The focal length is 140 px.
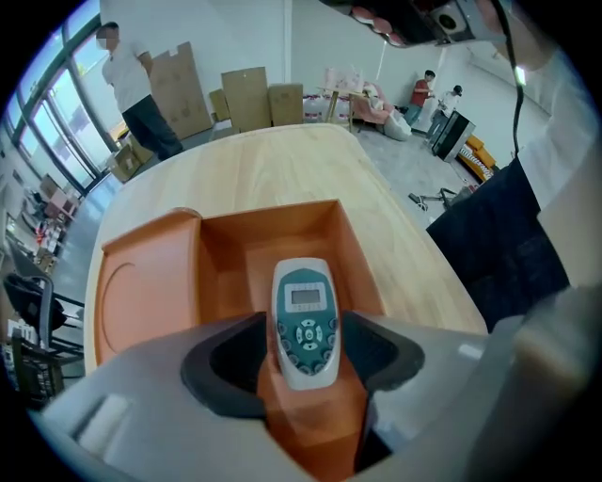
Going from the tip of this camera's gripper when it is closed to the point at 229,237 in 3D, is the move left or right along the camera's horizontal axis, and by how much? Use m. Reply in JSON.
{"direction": "left", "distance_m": 0.094}

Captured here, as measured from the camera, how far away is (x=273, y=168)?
0.246 m

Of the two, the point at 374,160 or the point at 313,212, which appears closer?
the point at 313,212

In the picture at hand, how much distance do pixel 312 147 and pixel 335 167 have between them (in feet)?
0.280

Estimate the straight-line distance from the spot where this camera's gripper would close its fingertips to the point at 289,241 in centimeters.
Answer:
8.6

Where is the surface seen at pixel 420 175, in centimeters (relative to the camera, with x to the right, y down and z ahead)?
(120.5, -68.5, 115.4)

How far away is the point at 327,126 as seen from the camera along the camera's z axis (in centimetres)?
34.7

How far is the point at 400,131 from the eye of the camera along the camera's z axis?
1.350 meters

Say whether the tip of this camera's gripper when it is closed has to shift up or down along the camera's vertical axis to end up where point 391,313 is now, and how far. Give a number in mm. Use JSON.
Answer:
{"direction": "down", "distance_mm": 31}

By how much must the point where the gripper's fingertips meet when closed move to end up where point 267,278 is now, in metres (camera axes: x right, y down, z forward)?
(-0.049, -0.012, 0.044)

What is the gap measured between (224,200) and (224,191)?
0.077 feet

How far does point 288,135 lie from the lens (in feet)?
1.025

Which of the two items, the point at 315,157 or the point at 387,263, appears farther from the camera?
the point at 315,157

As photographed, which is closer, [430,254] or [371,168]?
[430,254]

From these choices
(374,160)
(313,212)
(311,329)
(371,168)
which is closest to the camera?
(311,329)

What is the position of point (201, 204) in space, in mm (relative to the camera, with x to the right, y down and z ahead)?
(-171, -62, 204)

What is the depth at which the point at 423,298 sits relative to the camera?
0.482ft

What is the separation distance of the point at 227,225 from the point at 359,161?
0.279 metres

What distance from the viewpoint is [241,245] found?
167mm

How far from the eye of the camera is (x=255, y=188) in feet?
0.726

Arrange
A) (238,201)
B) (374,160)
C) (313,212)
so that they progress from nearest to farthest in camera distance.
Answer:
(313,212), (238,201), (374,160)

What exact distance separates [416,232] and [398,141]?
2.223 m

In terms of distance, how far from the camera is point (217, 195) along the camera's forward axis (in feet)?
0.702

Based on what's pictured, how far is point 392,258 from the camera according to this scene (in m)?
0.172

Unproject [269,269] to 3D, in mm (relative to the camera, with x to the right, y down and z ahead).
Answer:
(-40, 32, 158)

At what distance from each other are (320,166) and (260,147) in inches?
6.03

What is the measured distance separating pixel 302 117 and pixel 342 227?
2207 mm
